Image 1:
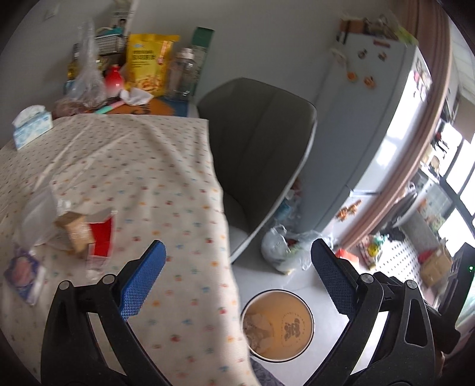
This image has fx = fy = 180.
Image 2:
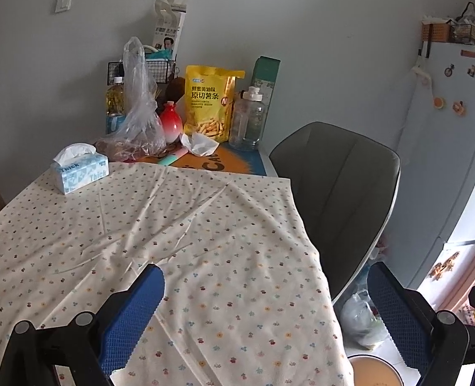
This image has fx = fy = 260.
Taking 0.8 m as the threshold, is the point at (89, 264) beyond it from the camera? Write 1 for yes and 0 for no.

0

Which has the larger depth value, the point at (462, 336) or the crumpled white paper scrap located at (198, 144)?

the crumpled white paper scrap located at (198, 144)

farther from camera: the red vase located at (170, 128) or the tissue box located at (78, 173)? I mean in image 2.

the red vase

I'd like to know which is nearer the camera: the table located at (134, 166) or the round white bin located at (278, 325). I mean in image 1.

the table

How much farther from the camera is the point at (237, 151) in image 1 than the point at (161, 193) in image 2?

0.13 m

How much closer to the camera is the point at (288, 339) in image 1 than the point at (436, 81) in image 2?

0.34 m

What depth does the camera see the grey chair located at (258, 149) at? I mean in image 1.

0.64 m

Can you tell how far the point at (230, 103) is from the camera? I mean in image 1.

0.65 m

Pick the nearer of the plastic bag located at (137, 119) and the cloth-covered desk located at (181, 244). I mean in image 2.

the cloth-covered desk

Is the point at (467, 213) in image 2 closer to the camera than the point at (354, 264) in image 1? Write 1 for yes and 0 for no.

1

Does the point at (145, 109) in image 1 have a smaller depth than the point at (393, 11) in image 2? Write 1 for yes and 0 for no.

1

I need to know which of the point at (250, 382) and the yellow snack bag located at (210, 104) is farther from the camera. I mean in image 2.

the yellow snack bag located at (210, 104)

